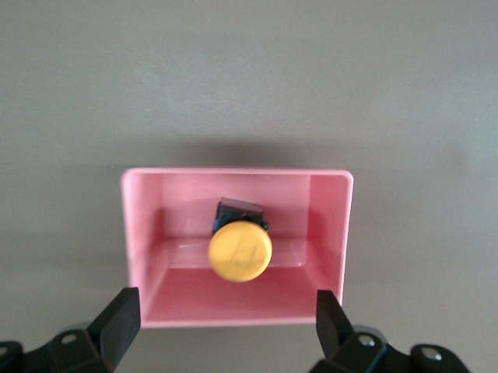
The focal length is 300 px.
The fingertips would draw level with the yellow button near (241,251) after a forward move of 2.1cm.
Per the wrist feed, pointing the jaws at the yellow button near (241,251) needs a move up.
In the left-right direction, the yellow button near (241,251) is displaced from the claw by 0.5cm to the right.
